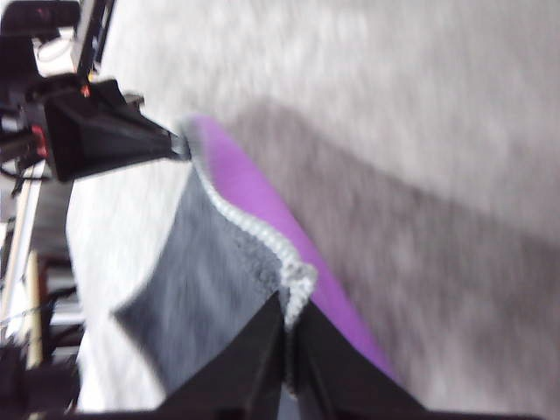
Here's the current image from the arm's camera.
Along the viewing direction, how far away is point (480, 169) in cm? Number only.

12.9

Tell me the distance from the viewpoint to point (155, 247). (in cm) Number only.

36.3

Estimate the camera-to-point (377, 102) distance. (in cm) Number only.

16.9

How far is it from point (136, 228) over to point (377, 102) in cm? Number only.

32.4

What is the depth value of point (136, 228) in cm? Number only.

41.7

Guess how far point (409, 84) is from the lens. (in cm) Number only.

15.7

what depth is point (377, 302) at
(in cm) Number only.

15.3

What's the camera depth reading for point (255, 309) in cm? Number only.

21.6

